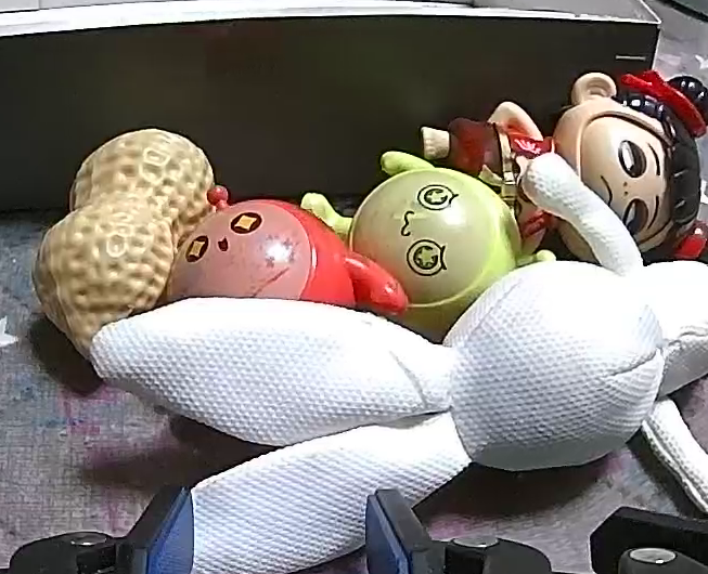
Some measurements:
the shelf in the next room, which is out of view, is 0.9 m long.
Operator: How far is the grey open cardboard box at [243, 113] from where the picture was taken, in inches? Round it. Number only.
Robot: 10
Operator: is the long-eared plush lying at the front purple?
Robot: no, the plush at the front is white.
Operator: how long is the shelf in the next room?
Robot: 0.9 m
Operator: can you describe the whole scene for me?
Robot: several toys are bunched together on a greyish, speckled surface, with a textured white plush in front of a peanut-shaped toy, a red one, a green one and a dark-haired doll. a long dark box with a pale rim stands behind them. blue and black gripper parts poke in along the bottom edge.
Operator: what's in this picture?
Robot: a handful of toys, including a peanut shape, round red and green characters, a doll and a white plush, lying in front of a dark box.
